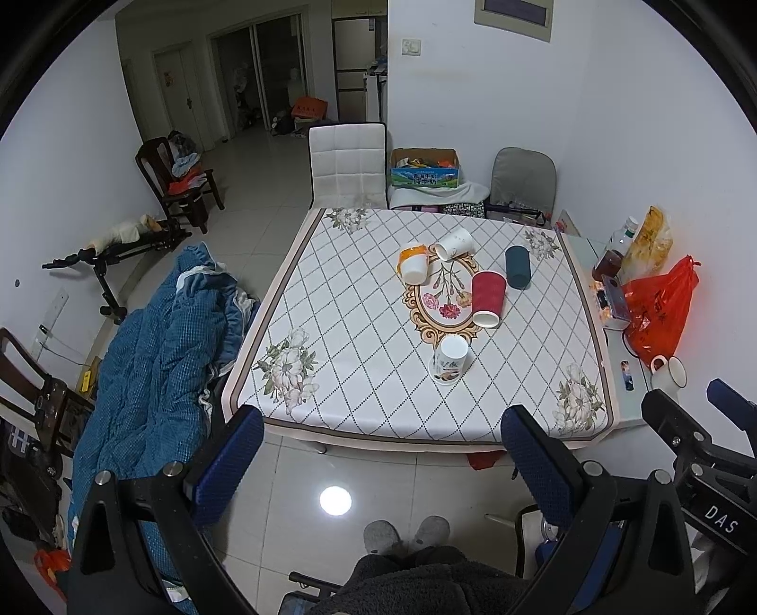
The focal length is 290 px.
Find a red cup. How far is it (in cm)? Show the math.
Pixel: (488, 298)
Opposite edges: (489, 270), (489, 328)
Span in pixels = 328 - 270 = 58 px
Physical span ≈ 13.3 cm
Distance = focal length * physical span / span in pixels = 290 * 13.3 / 58 = 66.5 cm
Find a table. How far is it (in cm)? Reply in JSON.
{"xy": [360, 379], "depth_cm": 57.3}
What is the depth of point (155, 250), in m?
1.954
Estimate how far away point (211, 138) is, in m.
3.527
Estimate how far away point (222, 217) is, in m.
2.251
